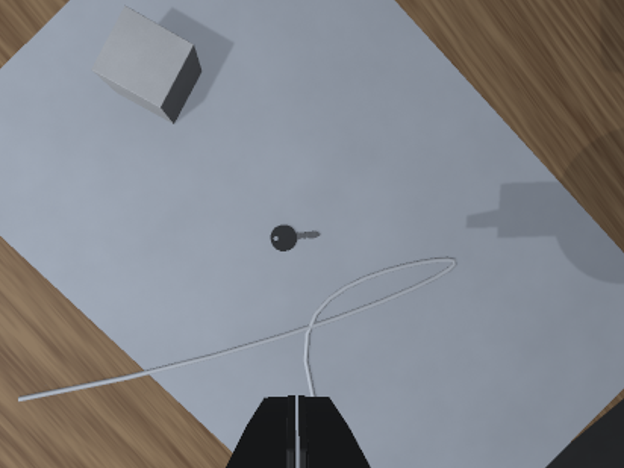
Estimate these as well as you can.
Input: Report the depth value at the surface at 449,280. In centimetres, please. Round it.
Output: The camera is 44 centimetres from the surface at 449,280.
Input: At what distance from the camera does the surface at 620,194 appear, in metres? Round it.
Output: About 0.46 metres.
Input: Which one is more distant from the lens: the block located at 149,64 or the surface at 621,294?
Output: I think the surface at 621,294.
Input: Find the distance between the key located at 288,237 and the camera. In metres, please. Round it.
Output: Maybe 0.41 metres.
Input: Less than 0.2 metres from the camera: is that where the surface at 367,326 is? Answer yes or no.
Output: no
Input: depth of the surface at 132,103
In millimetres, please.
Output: 396 millimetres.
